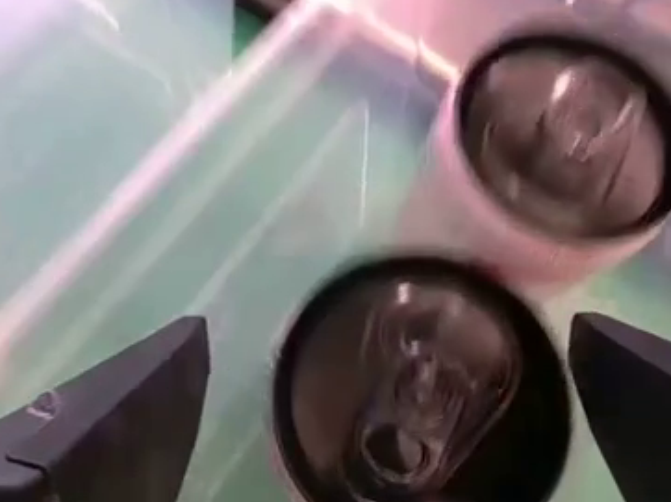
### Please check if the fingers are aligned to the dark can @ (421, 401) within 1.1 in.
Yes.

